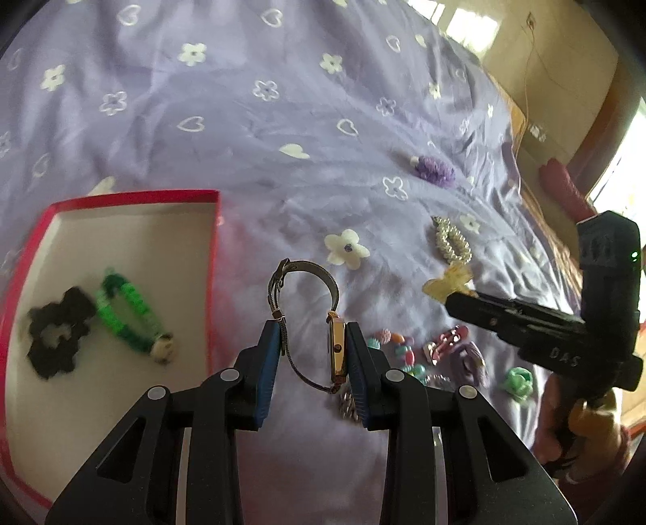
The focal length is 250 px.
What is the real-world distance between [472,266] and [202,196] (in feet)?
1.065

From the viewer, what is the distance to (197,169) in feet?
0.791

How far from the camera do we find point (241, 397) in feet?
0.239

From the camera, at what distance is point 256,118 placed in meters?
0.306

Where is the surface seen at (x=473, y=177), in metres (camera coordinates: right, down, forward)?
(0.418, -0.228, 0.517)

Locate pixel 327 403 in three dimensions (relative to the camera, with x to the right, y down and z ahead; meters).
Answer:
(0.011, 0.095, 0.153)

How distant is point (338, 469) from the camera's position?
123 millimetres

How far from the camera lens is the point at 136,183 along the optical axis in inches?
8.59

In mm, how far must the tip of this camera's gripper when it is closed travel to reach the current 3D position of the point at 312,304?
66

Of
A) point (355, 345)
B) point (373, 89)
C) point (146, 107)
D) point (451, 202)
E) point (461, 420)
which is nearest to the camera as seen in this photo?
point (461, 420)

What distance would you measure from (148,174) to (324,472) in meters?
0.324

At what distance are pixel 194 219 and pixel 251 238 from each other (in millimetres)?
58

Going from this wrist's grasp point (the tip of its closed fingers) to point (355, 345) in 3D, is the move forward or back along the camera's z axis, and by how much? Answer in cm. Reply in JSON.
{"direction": "back", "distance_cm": 3.0}

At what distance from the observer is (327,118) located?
1.183 ft

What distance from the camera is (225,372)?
3.10 inches

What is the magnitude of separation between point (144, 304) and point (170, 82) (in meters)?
0.329

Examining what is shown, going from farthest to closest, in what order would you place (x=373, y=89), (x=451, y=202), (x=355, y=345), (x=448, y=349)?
(x=373, y=89) > (x=451, y=202) > (x=448, y=349) > (x=355, y=345)

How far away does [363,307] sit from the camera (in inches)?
8.11

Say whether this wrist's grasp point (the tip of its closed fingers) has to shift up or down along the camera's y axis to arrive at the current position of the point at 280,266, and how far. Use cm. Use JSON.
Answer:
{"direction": "up", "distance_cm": 3.5}

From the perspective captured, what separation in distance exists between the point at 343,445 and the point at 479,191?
0.652 meters

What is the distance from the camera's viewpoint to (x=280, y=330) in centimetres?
12.0

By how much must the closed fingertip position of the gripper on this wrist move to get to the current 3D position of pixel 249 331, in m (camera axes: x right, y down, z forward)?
(-0.045, 0.013, 0.041)

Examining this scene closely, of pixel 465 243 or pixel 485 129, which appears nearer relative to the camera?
pixel 465 243

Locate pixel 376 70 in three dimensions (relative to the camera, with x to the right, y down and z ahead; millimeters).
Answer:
(123, -374, 357)

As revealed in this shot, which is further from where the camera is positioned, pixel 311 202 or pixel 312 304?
pixel 311 202

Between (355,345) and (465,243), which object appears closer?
(355,345)

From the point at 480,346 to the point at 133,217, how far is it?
37.7cm
